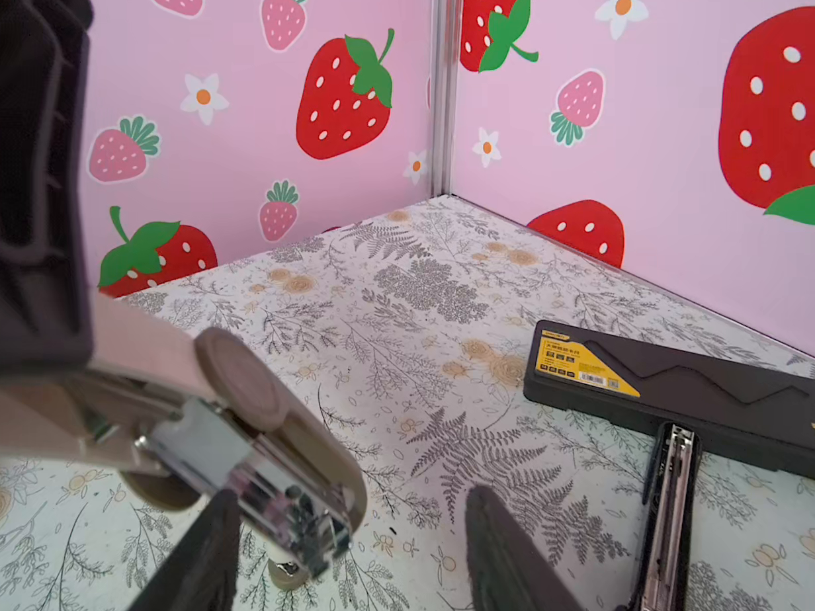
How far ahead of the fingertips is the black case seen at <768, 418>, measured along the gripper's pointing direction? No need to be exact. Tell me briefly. About 19 centimetres.
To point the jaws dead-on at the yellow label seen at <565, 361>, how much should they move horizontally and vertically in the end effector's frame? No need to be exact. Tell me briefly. Go 20 centimetres right and 17 centimetres down.
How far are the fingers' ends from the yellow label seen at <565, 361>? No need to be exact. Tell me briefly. It's 36 centimetres.
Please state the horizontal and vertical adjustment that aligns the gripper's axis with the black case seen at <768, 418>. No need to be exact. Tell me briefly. Move 32 centimetres right and 16 centimetres down.
